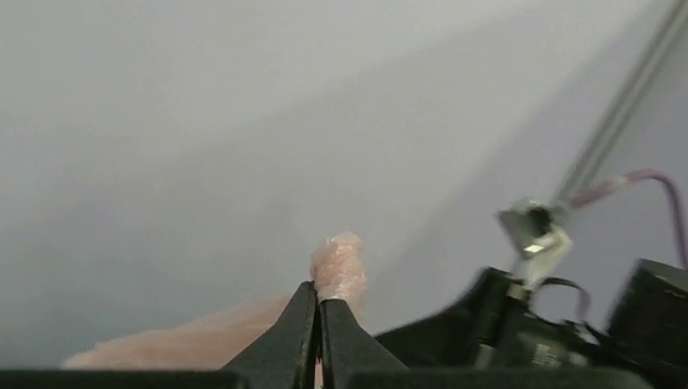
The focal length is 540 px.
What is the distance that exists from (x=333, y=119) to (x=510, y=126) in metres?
0.303

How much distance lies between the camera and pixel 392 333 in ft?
1.290

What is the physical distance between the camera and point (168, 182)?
0.597 meters

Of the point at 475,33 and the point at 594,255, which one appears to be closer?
the point at 475,33

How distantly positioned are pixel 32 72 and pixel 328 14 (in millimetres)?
304

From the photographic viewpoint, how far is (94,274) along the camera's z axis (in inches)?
23.82

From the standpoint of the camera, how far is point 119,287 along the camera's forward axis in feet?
2.064

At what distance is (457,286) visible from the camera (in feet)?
3.109

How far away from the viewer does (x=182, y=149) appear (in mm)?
589

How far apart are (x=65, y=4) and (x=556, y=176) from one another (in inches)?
30.40

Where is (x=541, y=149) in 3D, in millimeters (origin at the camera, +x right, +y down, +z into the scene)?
(316, -71, 878)

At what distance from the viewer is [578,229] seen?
93.0 cm

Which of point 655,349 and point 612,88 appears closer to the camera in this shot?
point 655,349

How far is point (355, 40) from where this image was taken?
0.632m

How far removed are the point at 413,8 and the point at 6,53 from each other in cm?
43.1

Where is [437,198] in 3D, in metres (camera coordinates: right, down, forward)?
(0.140, 0.007, 0.817)

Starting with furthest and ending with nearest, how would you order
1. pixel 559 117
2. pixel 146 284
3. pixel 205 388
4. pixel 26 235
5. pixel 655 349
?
pixel 559 117, pixel 146 284, pixel 26 235, pixel 655 349, pixel 205 388

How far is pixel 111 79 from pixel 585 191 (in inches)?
30.47

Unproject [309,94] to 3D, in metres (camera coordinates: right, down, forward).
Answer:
(-0.041, -0.115, 0.634)

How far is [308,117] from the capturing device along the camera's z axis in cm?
64.7

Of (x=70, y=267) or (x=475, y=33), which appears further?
(x=475, y=33)

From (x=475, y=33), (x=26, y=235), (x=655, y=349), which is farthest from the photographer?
(x=475, y=33)

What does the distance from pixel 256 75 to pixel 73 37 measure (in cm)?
18.4
